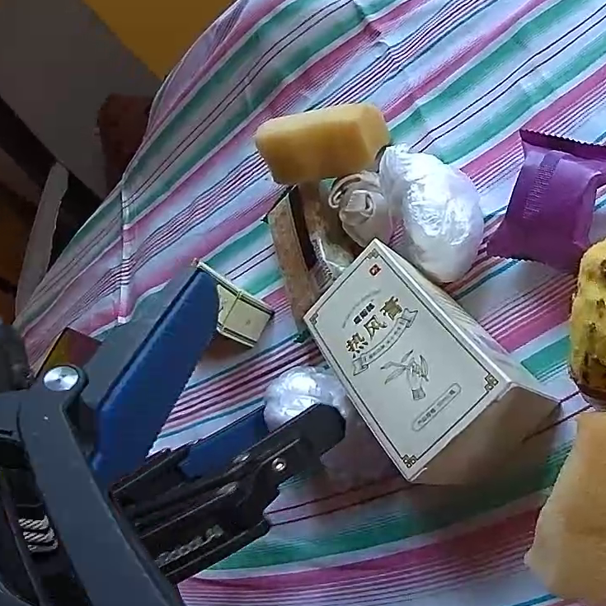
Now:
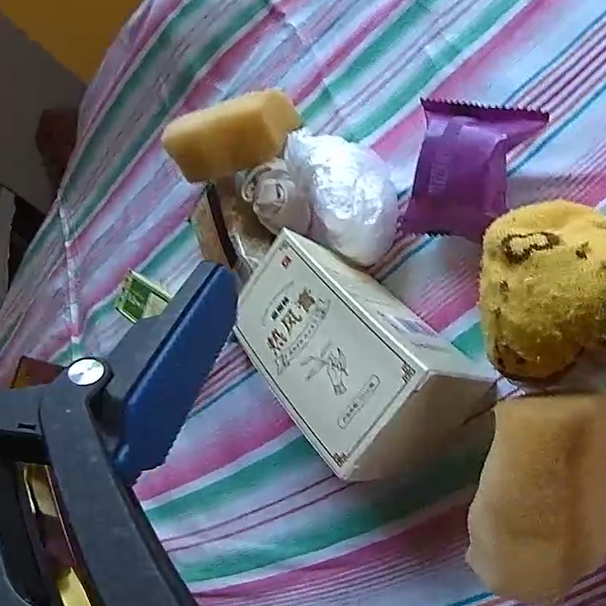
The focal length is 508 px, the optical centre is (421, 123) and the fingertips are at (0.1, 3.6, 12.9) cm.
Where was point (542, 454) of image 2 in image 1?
out of view
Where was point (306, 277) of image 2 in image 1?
[394, 286]
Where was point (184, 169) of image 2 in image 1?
[273, 170]
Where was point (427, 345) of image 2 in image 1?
[503, 361]
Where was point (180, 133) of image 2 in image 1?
[273, 135]
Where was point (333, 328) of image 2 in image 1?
[417, 336]
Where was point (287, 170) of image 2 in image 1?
[378, 182]
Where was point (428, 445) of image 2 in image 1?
[492, 456]
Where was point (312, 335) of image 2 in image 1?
[395, 341]
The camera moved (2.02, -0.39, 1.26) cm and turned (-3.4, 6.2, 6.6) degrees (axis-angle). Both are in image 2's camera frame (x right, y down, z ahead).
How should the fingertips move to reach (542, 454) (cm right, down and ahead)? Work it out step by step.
Same point in image 1: out of view, so can't triangulate
Depth by eye ≈ 9.7 cm
Right of the camera ≈ 2.8 cm
Down from the camera ≈ 7.7 cm
From the fingertips = (right, down, depth) - fingertips = (2.8, 7.7, 9.7) - (0.1, 3.6, 12.9) = (2.7, 4.1, -3.2) cm
If I closed now, would that point be between the fingertips? no
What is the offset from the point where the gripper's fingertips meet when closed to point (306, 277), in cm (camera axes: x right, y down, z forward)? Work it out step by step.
Same point in image 1: (394, 286)
Lens distortion: too large to triangulate
Depth by eye ≈ 19.1 cm
Right of the camera ≈ -4.5 cm
Down from the camera ≈ 6.1 cm
From the fingertips = (right, down, depth) - fingertips = (-4.5, 6.1, 19.1) - (0.1, 3.6, 12.9) = (-4.6, 2.5, 6.2) cm
If I closed now, would that point be between the fingertips? no
